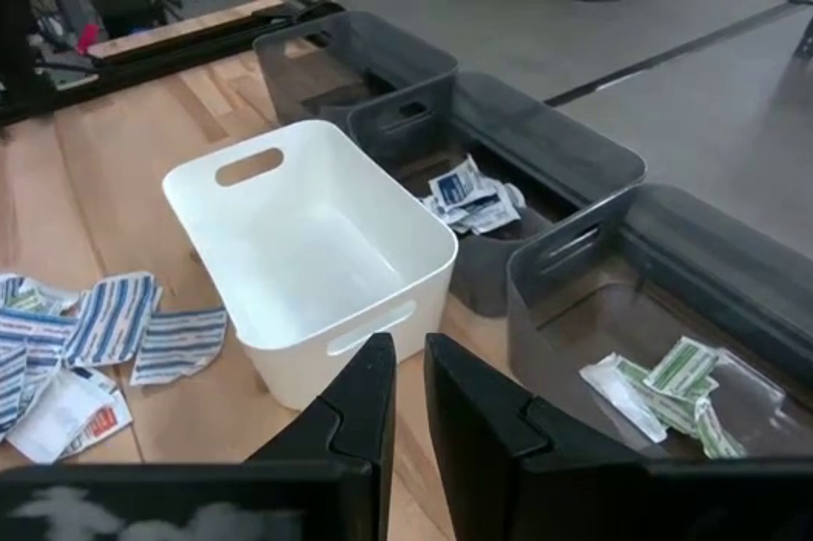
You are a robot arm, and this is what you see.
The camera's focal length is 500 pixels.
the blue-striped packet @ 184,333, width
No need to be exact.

approx. 0.06 metres

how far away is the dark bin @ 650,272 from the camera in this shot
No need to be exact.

approx. 0.35 metres

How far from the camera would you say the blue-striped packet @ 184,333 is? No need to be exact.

approx. 0.36 metres

